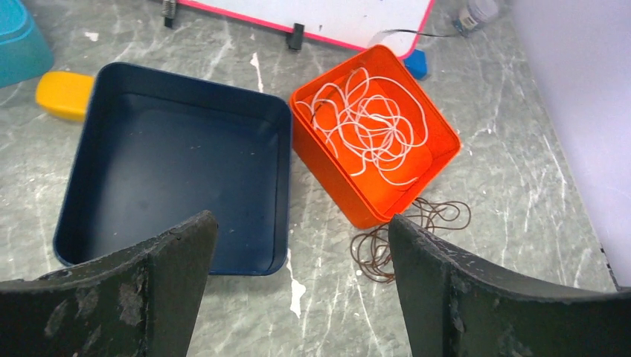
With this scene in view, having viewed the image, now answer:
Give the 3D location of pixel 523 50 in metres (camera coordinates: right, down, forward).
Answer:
(0.454, -0.284, 0.691)

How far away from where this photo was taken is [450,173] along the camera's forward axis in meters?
0.492

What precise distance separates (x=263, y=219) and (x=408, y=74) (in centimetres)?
27.4

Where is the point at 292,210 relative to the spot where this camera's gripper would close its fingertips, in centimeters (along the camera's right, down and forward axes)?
(-2.0, 1.8, 22.4)

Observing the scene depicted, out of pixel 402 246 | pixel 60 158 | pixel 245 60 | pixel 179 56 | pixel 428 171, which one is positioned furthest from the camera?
pixel 428 171

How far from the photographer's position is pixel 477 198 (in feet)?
1.633

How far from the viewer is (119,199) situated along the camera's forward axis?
308 mm

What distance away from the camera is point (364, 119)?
44.9 cm

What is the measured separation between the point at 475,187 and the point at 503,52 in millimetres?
341

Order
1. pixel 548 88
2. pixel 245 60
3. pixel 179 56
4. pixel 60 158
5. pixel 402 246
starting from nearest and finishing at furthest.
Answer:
pixel 402 246
pixel 60 158
pixel 179 56
pixel 245 60
pixel 548 88

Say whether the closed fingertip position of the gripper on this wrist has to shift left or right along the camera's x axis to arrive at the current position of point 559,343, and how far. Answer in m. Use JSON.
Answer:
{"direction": "right", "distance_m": 0.045}

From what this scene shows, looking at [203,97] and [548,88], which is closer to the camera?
[203,97]

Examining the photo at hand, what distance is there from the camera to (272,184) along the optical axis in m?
0.372

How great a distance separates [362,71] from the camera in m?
0.462

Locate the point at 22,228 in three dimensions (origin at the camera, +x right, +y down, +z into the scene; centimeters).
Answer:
(-25.1, 4.1, 27.3)

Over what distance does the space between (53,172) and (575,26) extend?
904mm

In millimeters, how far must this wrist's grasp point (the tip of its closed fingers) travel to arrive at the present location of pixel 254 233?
211

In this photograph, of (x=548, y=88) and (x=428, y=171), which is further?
(x=548, y=88)

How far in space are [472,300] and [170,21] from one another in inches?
16.34

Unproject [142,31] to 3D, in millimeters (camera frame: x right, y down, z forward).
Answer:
(-199, -172, 367)

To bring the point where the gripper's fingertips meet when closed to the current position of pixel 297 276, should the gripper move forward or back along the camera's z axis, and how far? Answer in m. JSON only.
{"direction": "forward", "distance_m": 0.204}

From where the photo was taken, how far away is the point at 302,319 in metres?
0.342

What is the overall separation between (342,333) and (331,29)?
0.373 metres

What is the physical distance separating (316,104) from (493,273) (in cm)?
36.7

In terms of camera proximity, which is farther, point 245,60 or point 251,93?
point 245,60

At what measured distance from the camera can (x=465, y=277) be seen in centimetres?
7.6

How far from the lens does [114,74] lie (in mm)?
299
